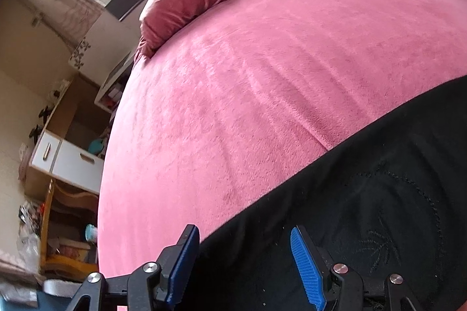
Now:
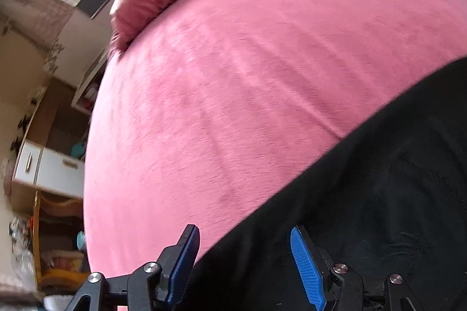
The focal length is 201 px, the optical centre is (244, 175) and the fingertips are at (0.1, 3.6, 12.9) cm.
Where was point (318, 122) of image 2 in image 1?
[311, 137]
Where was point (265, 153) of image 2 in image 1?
[265, 161]
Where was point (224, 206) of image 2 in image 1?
[226, 203]
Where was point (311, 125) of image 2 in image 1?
[305, 139]
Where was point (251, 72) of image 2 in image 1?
[261, 91]
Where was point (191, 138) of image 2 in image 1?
[206, 144]
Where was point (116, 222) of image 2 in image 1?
[130, 213]
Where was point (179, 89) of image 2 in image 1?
[199, 100]
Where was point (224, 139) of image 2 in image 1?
[233, 147]
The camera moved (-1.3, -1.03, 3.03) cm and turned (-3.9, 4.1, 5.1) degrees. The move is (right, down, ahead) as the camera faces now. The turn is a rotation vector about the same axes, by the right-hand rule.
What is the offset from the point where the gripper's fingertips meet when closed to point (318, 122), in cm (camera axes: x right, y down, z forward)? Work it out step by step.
Same point in image 1: (311, 137)
Lens distortion: small
Corrected for the turn = (311, 137) rotated by (3.9, -4.1, -5.1) degrees = (292, 118)
Parallax in x = 292 - 318 = -26 px
Pixels from centre = 292 - 244 = 48 px
Depth = (focal length * move right - pixels from centre * move ahead) / parallax = (201 * (-1.3) - 48 * 3.03) / (-26) = (-261.3 - 145.44) / (-26) = -406.74 / (-26) = 15.6 cm
Right of the camera ≈ 6.2 cm
Down from the camera ≈ -4.4 cm
From the fingertips = (right, down, depth) - fingertips = (6.2, -4.4, 15.6) - (0.1, 3.6, 12.9) = (6.1, -8.0, 2.7) cm
Would closing now pinch that exact spot? no
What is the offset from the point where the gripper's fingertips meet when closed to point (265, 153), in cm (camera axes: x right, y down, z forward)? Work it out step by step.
Same point in image 1: (265, 161)
Lens distortion: small
Corrected for the turn = (265, 161) rotated by (3.9, -4.1, -5.1) degrees = (249, 146)
Parallax in x = 249 - 265 = -16 px
Pixels from centre = 249 - 244 = 5 px
Depth = (focal length * move right - pixels from centre * move ahead) / parallax = (201 * (-1.3) - 5 * 3.03) / (-16) = (-261.3 - 15.15) / (-16) = -276.45 / (-16) = 17.3 cm
Right of the camera = (x - centre x) * depth / focal length = (265 - 244) * 17.3 / 201 = 1.8 cm
Down from the camera = (y - centre y) * depth / focal length = (153 - 175) * 17.3 / 201 = -1.9 cm
From the fingertips = (right, down, depth) - fingertips = (1.8, -1.9, 17.3) - (0.1, 3.6, 12.9) = (1.7, -5.5, 4.4) cm
Would closing now pinch that exact spot? no
